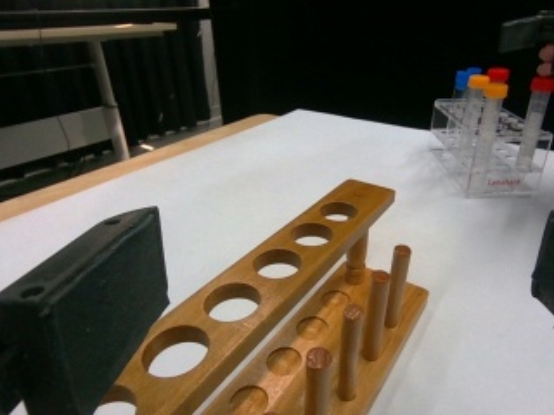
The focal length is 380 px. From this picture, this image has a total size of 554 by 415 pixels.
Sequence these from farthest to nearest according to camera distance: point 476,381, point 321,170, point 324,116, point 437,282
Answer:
point 324,116
point 321,170
point 437,282
point 476,381

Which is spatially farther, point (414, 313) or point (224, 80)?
point (224, 80)

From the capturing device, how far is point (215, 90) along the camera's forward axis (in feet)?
9.490

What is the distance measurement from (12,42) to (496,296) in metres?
1.258

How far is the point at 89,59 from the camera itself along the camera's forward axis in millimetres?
2077

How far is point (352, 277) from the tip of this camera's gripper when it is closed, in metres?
0.163

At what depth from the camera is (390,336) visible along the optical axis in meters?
0.223

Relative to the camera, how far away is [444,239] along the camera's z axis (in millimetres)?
336

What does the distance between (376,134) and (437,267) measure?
358mm

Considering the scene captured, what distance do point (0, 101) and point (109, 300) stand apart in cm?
220.0

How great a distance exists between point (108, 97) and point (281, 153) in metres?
1.485

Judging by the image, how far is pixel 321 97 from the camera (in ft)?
4.682

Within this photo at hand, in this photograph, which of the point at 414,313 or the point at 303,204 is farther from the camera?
the point at 303,204

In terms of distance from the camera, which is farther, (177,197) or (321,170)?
(321,170)

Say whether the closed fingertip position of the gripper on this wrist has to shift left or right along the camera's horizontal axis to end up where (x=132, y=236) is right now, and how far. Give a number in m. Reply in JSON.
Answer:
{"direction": "left", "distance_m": 0.048}

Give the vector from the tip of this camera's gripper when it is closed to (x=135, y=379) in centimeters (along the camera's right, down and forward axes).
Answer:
(-6.7, 4.9, 1.7)

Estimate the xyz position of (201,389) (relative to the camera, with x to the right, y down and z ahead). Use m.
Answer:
(-0.025, 0.061, 0.127)

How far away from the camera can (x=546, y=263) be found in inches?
2.93

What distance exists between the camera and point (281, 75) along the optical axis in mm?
1515

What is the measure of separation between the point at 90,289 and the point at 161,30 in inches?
58.10

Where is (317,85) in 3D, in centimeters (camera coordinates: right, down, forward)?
(15.6, -46.2, 141.4)

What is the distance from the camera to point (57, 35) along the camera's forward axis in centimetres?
110.6

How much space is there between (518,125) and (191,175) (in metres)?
0.393

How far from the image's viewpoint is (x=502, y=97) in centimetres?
35.7

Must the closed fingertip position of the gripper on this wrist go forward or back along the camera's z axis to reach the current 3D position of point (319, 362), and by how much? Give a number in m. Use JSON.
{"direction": "forward", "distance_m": 0.033}

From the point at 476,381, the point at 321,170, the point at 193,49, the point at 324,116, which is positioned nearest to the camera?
the point at 476,381

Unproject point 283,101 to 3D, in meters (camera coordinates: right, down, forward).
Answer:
(0.028, -0.442, 1.566)
